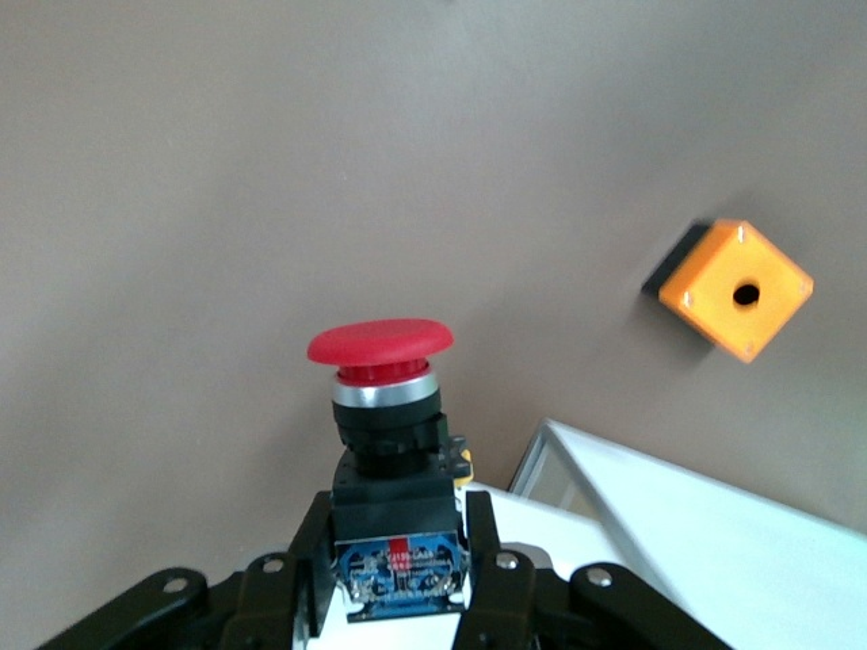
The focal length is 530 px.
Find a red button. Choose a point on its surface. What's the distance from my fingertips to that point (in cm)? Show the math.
Where the fingertips would meet: pixel (402, 517), depth ≈ 16.4 cm
Red button: pixel (377, 352), depth ≈ 14.1 cm
Forward = object depth - fingertip depth = 14.1 - 16.4 = -2.3 cm
Right of the fingertips ≈ -0.5 cm
Down from the fingertips ≈ -5.3 cm
Distance = sqrt(forward^2 + right^2 + down^2) = sqrt((-2.3)^2 + (-0.5)^2 + (-5.3)^2) = 5.8 cm
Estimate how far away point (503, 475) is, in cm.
47.6
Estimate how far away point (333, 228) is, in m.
0.413
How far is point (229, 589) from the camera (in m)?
0.115
